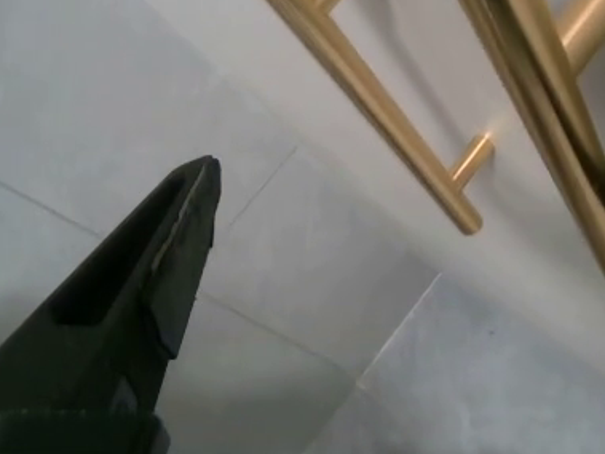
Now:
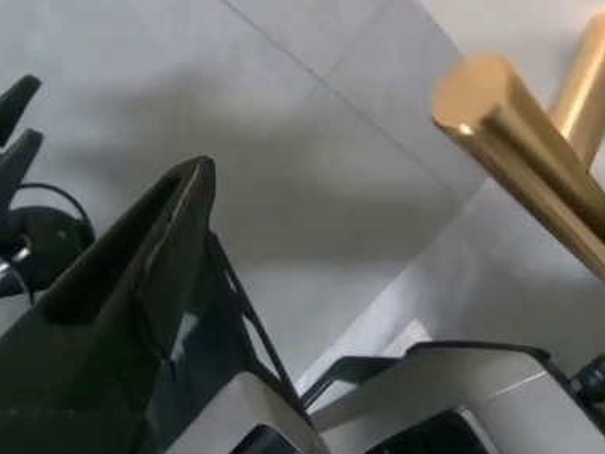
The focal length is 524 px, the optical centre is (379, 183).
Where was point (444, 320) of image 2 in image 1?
out of view
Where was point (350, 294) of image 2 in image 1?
out of view
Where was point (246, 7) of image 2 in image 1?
[65, 237]
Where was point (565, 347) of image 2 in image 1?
out of view
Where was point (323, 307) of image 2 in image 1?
out of view
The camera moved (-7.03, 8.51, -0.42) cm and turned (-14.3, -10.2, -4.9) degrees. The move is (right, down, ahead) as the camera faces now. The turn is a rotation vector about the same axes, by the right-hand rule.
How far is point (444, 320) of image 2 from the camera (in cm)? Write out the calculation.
Match in image 1: out of view, so can't triangulate
Estimated depth ≈ 87.3 cm
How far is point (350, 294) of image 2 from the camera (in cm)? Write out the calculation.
Match in image 1: out of view, so can't triangulate
Estimated depth ≈ 95.0 cm
